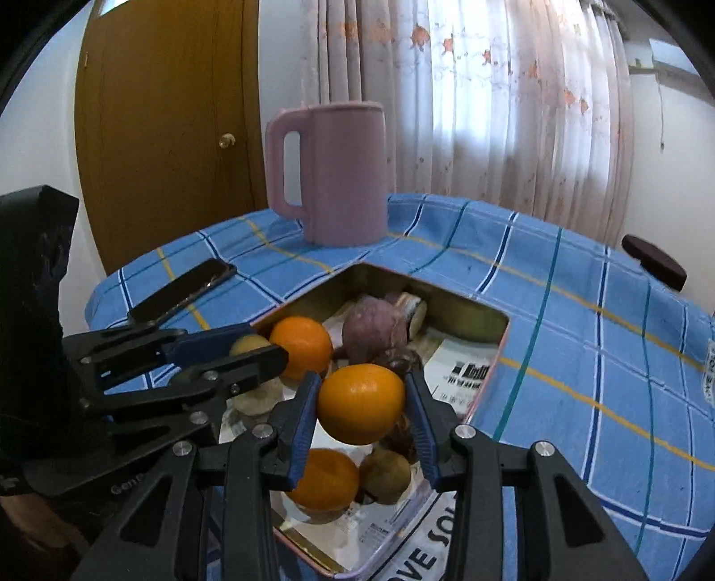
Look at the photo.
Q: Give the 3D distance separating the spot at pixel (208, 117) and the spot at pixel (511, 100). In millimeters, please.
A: roughly 1299mm
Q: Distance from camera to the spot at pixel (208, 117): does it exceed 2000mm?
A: nope
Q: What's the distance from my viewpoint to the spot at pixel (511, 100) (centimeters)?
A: roughly 86.3cm
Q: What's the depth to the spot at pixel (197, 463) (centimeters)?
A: roughly 6.0cm
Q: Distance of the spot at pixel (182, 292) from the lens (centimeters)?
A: roughly 29.6cm
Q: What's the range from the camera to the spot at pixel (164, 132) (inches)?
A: roughly 24.7in
